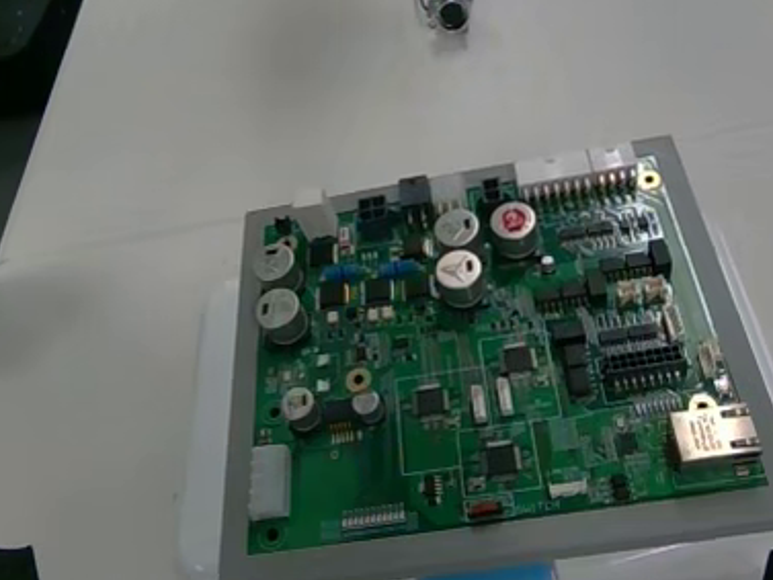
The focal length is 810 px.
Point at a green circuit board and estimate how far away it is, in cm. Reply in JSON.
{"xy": [585, 365], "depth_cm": 28.2}
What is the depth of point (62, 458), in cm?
46.7
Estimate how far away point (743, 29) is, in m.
0.583
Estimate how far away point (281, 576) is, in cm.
26.3
